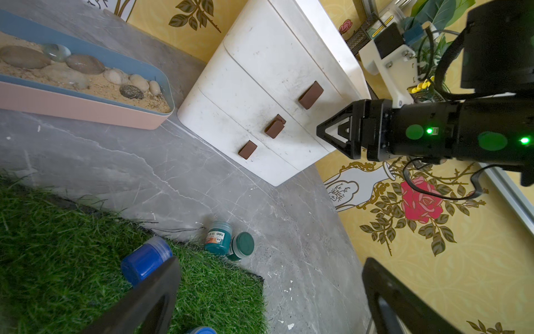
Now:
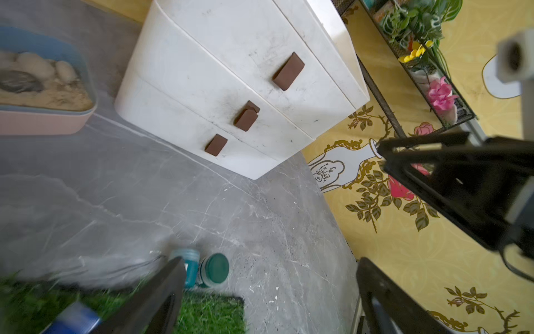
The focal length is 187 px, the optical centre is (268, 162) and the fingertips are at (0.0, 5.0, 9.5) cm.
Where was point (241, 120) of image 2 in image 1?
[270, 129]
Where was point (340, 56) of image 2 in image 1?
[353, 85]
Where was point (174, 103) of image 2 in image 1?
[222, 113]
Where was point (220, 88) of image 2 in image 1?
[258, 103]
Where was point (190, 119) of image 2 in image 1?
[231, 126]
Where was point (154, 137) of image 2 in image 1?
[202, 140]
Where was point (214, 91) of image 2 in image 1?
[253, 106]
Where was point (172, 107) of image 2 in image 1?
[220, 116]
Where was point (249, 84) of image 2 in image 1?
[280, 103]
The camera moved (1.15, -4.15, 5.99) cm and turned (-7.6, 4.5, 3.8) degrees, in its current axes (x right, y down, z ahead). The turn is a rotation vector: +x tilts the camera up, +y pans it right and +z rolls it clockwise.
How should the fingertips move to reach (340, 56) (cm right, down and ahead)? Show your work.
Same point in image 1: (353, 85)
Lens distortion: small
Corrected for the turn = (353, 85) rotated by (7.6, -4.5, -3.8) degrees = (335, 52)
Disparity in x = 335 − 340 = -5 px, too small to triangulate
Estimated depth ≈ 21.6 cm
Right of the camera ≈ 8.3 cm
Down from the camera ≈ -11.5 cm
From the fingertips = (right, down, depth) − fingertips = (8.3, -11.5, 21.6) − (0.0, 5.0, 9.5) = (8.3, -16.5, 12.1) cm
Between the fingers? no
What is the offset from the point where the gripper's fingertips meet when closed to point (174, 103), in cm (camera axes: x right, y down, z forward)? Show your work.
Same point in image 1: (222, 113)
Lens distortion: small
Corrected for the turn = (222, 113) rotated by (7.6, -4.5, -3.8) degrees = (199, 88)
Disparity in x = 199 − 174 = 25 px
Pixels from centre = 199 − 268 = -69 px
Depth = (focal length × move right − pixels from centre × move ahead) ÷ disparity = (187 × 1.15 − (-69) × 5.99) ÷ 25 = (215.05 − (-413.31)) ÷ 25 = 628.36 ÷ 25 = 25.1 cm
Right of the camera ≈ -12.7 cm
Down from the camera ≈ -7.4 cm
From the fingertips = (right, down, depth) − fingertips = (-12.7, -7.4, 25.1) − (0.0, 5.0, 9.5) = (-12.7, -12.4, 15.6) cm
Between the fingers? no
